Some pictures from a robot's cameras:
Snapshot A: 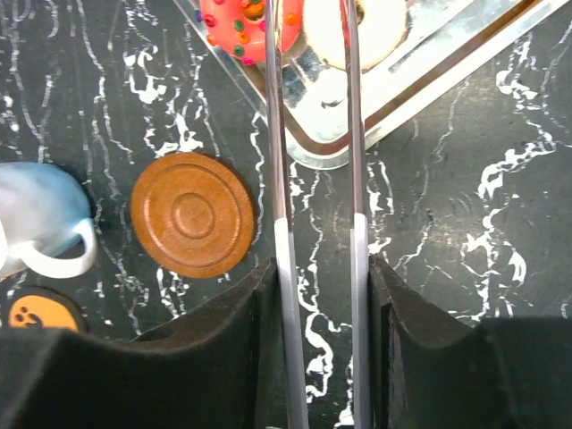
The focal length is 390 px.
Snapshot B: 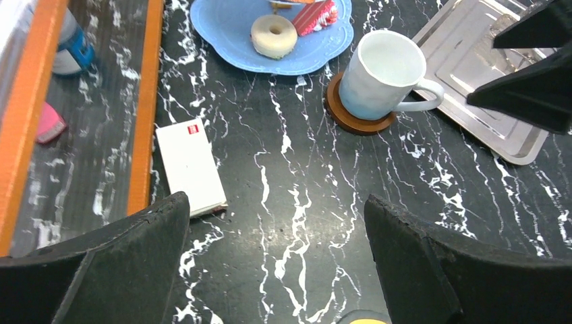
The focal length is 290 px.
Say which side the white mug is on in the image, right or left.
right
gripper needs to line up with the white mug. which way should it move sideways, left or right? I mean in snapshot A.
left
